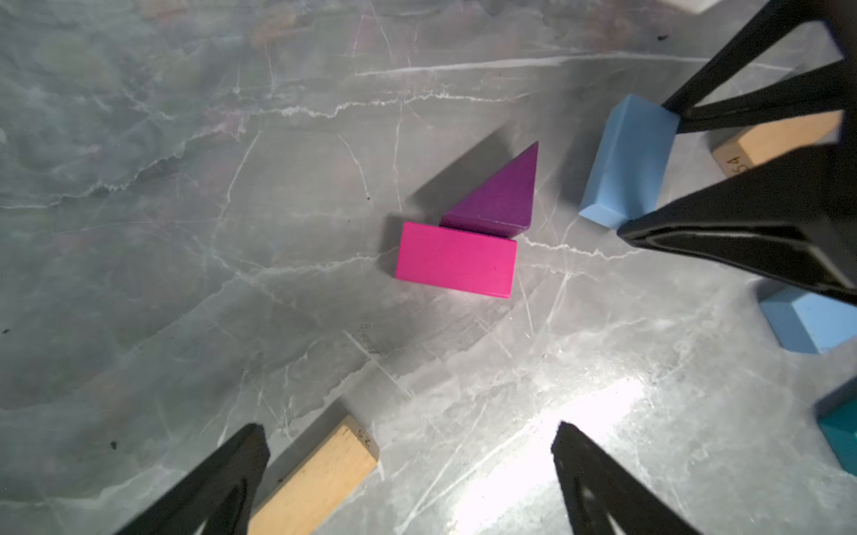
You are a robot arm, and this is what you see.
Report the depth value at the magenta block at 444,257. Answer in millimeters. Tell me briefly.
The range from the camera to the magenta block at 444,257 is 152mm.
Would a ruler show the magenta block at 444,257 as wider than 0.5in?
Yep
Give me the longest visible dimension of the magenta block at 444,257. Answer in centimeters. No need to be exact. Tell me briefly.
The length of the magenta block at 444,257 is about 6cm.
